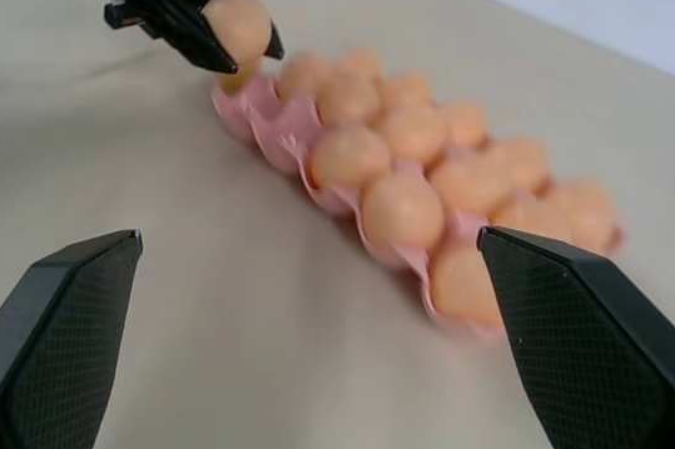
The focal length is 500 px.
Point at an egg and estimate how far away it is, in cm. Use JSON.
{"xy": [402, 210], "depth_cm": 24.0}
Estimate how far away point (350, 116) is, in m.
0.315
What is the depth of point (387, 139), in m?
0.293
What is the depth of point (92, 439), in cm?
7.7
